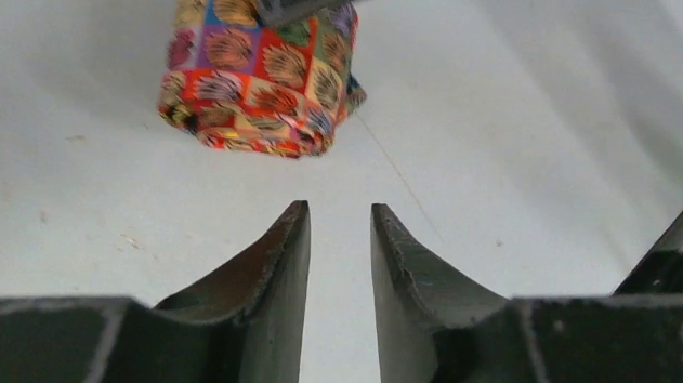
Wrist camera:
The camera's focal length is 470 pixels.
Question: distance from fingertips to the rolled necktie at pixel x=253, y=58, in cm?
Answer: About 7.5 centimeters

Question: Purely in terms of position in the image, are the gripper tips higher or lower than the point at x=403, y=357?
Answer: Higher

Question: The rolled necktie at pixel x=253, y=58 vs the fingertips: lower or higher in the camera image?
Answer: Higher

